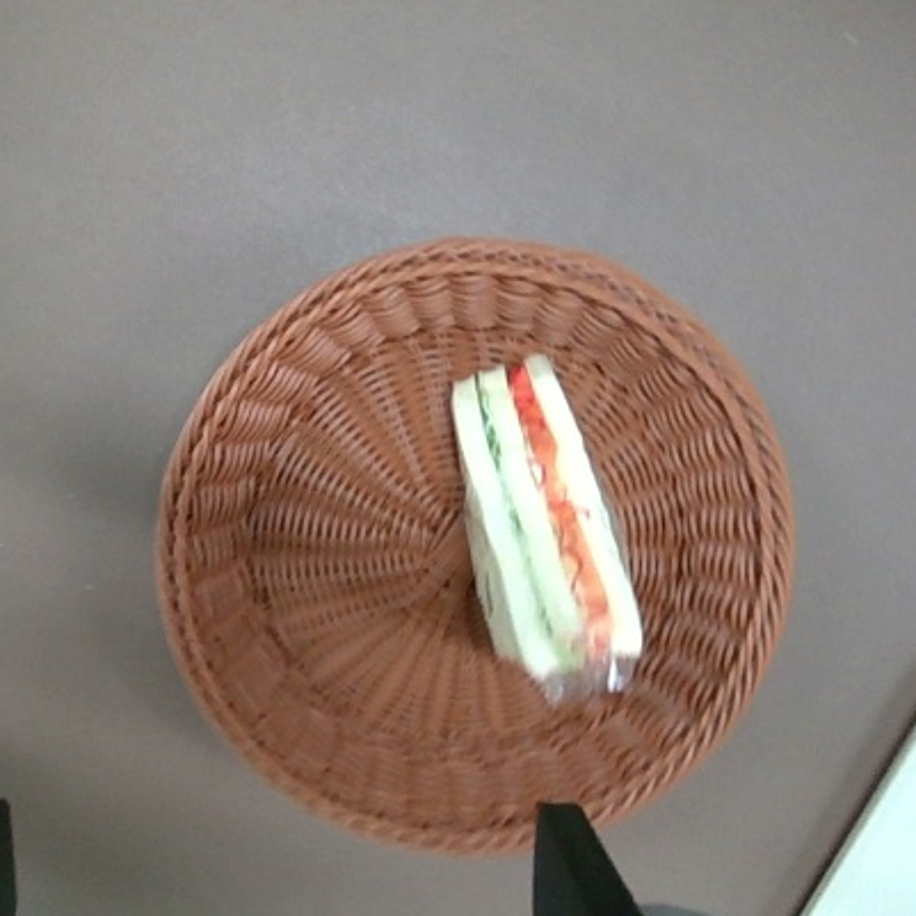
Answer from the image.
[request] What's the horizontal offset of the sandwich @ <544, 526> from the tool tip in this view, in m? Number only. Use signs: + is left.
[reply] -0.094
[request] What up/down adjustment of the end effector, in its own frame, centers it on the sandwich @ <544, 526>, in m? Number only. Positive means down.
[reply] -0.020
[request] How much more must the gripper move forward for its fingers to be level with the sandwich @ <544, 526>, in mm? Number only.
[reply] 205
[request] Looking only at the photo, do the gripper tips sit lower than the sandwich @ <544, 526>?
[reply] yes
